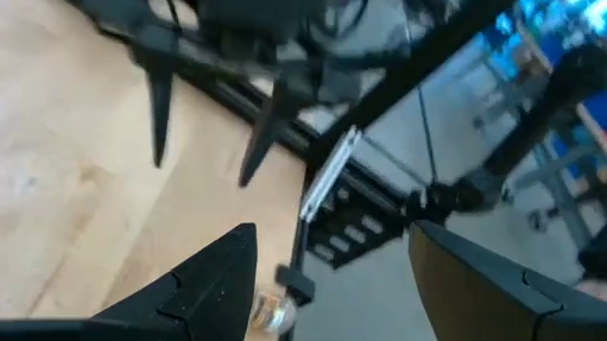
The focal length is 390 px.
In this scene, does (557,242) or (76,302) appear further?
(557,242)

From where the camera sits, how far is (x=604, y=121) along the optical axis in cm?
336.8

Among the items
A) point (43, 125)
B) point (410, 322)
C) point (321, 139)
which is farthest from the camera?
point (410, 322)

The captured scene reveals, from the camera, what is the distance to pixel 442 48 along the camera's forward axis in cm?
47.9

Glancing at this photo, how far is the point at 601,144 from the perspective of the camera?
3.359 m

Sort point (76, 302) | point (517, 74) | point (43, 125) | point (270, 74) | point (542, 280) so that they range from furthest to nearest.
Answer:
1. point (517, 74)
2. point (43, 125)
3. point (76, 302)
4. point (270, 74)
5. point (542, 280)

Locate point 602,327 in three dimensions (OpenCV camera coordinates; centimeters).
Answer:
(3.7, 1.9, 4.8)

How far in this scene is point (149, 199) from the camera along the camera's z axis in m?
0.416

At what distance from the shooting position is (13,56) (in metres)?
0.401

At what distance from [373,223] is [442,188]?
0.137 meters

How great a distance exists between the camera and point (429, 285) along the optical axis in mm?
95

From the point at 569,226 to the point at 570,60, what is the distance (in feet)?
12.804

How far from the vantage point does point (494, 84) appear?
4765 millimetres

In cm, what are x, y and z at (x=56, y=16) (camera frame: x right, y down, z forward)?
(-30.8, -19.3, 46.7)

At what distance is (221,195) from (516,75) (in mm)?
4996

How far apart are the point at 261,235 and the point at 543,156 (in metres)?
4.413

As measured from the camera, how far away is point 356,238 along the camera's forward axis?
0.735m

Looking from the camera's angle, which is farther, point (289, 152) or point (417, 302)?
point (417, 302)

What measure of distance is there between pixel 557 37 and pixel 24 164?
5.000 m

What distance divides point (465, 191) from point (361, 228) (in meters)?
0.191

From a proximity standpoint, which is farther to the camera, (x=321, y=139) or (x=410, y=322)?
(x=410, y=322)

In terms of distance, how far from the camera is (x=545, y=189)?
3.853 meters

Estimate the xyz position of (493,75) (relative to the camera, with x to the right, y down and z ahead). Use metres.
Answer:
(2.364, -1.184, 4.806)
